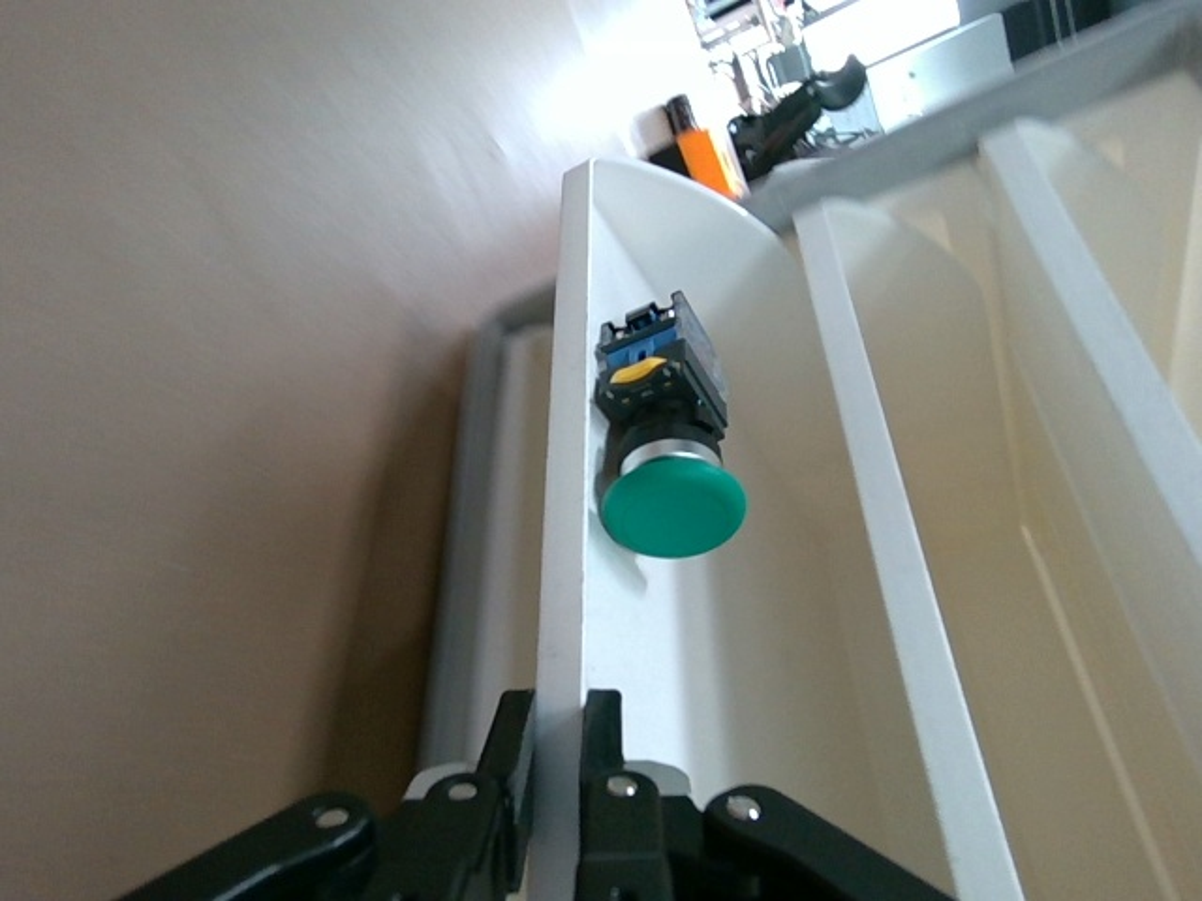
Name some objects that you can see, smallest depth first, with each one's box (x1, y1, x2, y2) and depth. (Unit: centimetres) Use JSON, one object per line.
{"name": "green push button", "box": [601, 456, 747, 557], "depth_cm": 19.5}
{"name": "orange and black bottle", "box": [665, 96, 744, 199], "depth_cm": 73.2}

